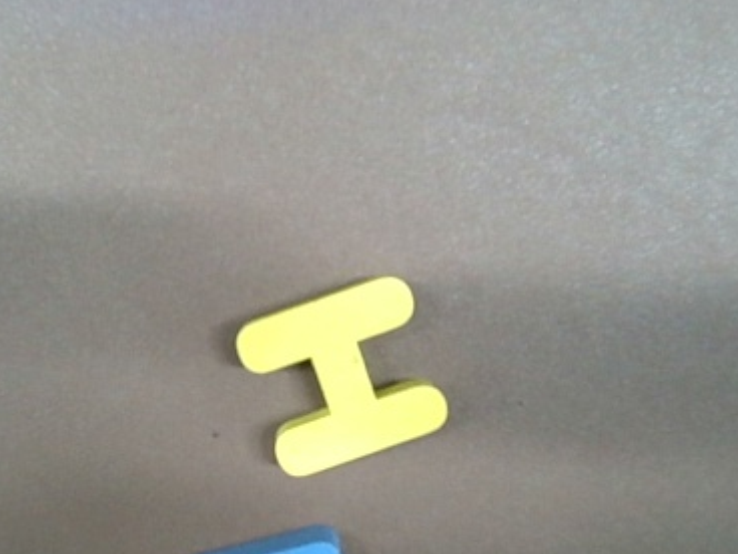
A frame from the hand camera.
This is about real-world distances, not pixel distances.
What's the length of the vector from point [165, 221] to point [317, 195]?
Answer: 1.1 in
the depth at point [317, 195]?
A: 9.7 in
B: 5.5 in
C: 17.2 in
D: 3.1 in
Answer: B: 5.5 in
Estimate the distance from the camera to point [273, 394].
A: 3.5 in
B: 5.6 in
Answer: B: 5.6 in
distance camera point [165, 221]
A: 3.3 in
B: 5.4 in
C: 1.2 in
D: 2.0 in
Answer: B: 5.4 in
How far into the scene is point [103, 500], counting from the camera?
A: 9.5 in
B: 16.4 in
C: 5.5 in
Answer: C: 5.5 in
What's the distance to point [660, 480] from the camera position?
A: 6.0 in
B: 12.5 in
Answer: A: 6.0 in
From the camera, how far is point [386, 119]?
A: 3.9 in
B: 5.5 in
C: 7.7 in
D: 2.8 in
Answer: B: 5.5 in
